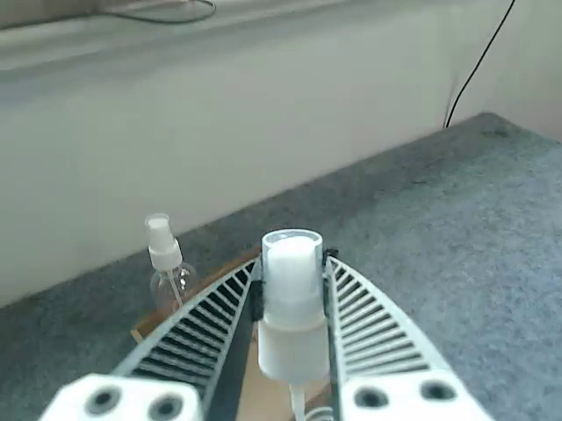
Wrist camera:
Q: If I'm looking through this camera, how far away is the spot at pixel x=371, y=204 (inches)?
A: 21.1in, roughly.
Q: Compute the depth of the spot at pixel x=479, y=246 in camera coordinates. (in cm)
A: Its depth is about 45.2cm.
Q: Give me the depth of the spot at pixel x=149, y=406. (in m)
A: The depth is 0.072m.
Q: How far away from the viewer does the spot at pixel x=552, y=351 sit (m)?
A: About 0.339m.
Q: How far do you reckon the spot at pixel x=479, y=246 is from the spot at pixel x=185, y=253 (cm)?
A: I'd say 34.4cm.
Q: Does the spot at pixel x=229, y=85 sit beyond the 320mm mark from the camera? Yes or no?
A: Yes
